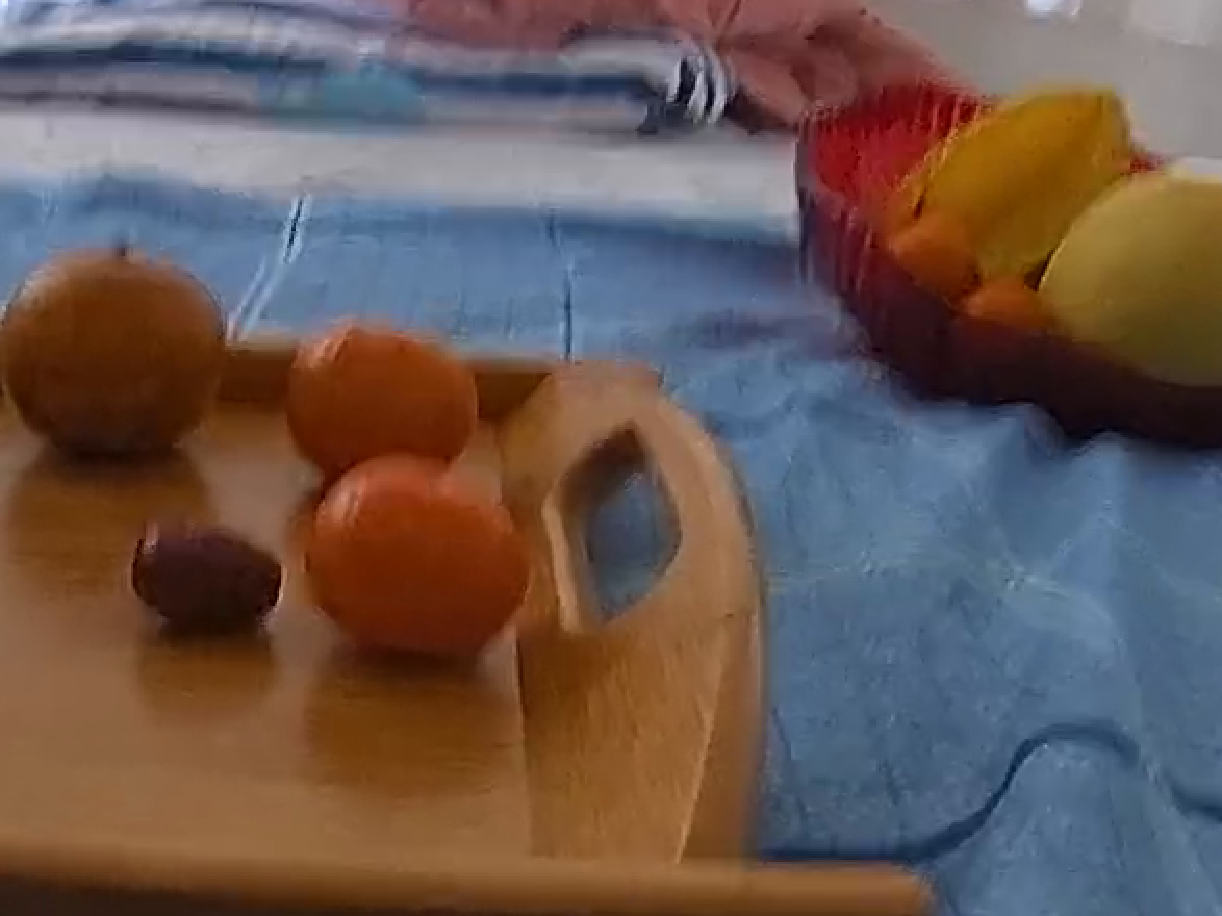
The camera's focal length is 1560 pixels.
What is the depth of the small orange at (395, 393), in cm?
33.8
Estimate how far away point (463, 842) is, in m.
0.22
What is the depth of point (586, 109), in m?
1.12
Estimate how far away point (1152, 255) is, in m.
0.48
